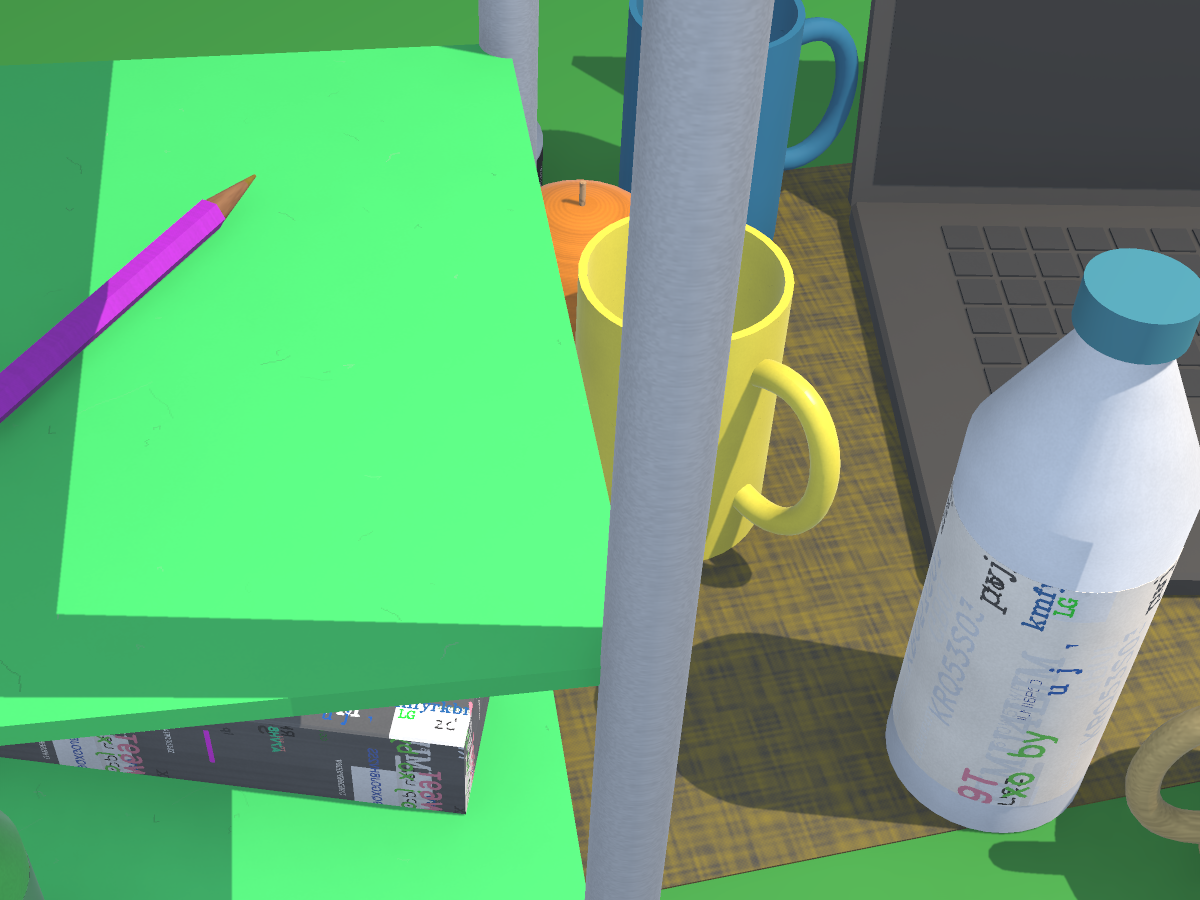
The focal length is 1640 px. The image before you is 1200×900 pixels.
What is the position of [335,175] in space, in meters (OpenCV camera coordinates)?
(-0.075, -0.078, 0.465)

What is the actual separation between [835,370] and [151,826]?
327 mm

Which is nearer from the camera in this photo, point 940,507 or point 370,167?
point 370,167

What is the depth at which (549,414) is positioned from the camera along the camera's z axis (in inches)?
15.67

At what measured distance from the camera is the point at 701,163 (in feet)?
0.805

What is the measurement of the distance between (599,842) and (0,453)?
0.166 m

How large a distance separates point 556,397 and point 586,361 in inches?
5.94

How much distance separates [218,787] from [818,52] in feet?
1.706

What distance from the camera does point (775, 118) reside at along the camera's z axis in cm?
67.5

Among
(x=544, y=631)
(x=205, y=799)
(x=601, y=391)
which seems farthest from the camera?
(x=601, y=391)

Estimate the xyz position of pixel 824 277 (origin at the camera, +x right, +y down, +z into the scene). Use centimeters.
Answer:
(9.9, -7.6, 71.8)

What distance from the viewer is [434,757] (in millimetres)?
488

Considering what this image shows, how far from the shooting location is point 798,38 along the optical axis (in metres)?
0.659

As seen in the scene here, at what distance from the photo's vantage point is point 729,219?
10.04 inches

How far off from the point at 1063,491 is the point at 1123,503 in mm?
15

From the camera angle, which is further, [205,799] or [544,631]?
[205,799]

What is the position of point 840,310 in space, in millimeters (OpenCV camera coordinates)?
(103, -60, 702)

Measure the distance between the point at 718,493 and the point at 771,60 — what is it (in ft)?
0.619

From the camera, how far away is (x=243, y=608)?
35.1cm

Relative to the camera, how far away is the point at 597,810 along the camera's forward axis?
0.375m

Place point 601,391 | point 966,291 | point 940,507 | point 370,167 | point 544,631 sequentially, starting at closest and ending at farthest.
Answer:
point 544,631 → point 370,167 → point 601,391 → point 940,507 → point 966,291

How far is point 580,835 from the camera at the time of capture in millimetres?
512
